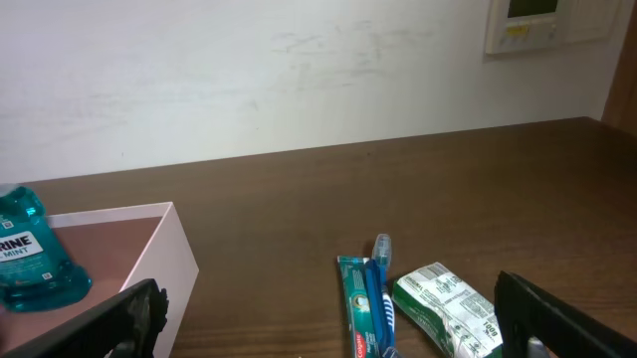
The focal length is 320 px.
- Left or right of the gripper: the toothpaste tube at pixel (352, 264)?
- Right, that's it.
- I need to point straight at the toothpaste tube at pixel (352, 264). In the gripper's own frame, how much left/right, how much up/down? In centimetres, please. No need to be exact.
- Go 4 cm right and 14 cm down.
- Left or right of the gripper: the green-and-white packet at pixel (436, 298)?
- Right, that's it.
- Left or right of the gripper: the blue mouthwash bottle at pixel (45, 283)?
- Left, that's it.
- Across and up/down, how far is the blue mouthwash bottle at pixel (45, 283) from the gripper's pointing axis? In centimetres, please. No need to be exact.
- It's 26 cm left and 15 cm down.
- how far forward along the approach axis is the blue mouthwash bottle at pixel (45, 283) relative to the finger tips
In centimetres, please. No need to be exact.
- Still 17 cm.
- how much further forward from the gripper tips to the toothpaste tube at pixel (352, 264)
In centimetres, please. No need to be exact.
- Estimated 19 cm.
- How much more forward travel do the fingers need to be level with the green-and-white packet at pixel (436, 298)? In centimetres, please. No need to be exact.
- About 12 cm.
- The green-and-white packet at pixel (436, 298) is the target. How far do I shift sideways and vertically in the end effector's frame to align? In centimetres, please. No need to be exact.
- Go 10 cm right and 12 cm down.
